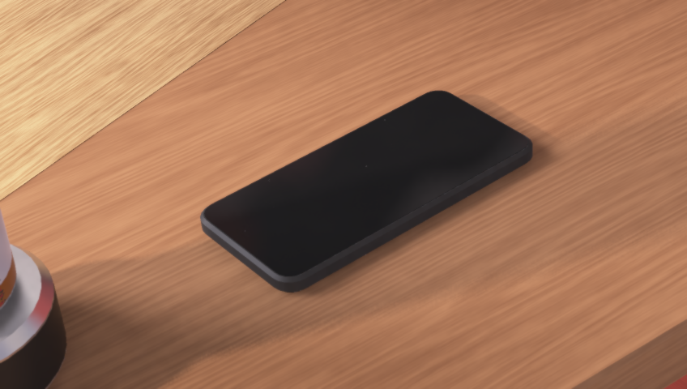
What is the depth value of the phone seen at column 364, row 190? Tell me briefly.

Its depth is about 67.0 cm.

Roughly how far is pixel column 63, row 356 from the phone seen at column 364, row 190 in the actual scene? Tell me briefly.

About 15.0 cm apart.

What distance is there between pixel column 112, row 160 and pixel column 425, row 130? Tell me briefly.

About 14.5 cm, straight-line.

